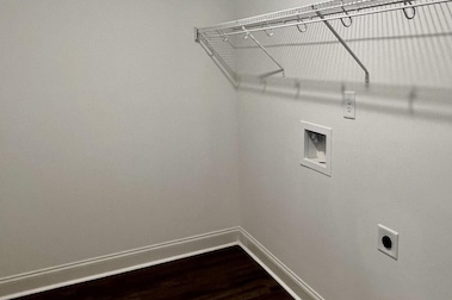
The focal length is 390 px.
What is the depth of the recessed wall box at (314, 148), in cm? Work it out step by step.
Edge pixels: (316, 124), (316, 170)
True span ≈ 25.2 cm
Span in pixels = 170 - 124 = 46 px
Distance = focal length · true span / span in pixels = 390 · 25.2 / 46 = 213.7 cm
